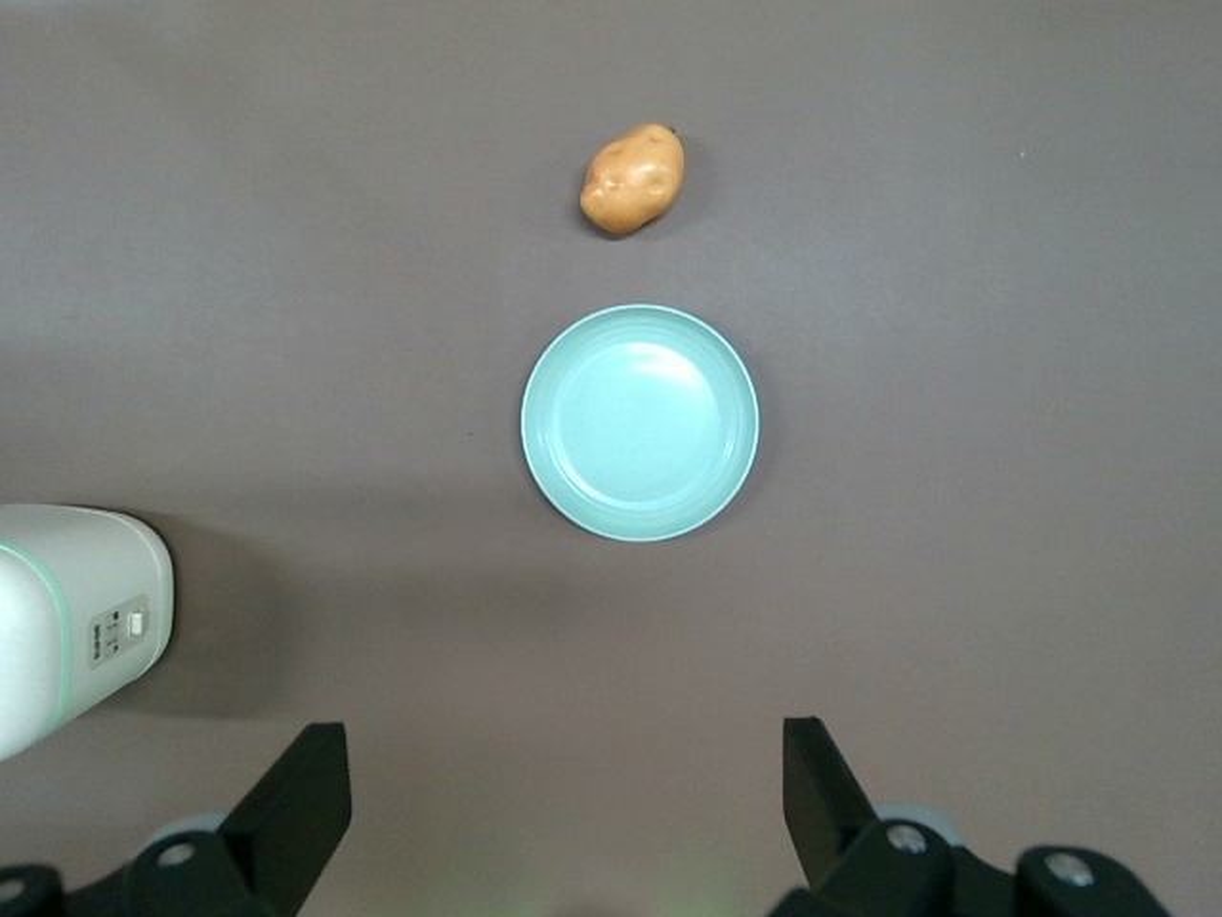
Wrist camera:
Tell me the distance from the camera to the pale green plate @ (640, 421). Tell me briefly.
Approximately 0.627 m.
Quick check: the pale green plate @ (640, 421) wider than 0.1 m? Answer yes or no.
Yes
From where this photo was taken, how far away is the cooker @ (67, 633)? Answer in a sentence.
It's 0.527 m away.
Any idea how wide the orange potato @ (632, 178) is? Tell me briefly.
Around 0.088 m, I'd say.
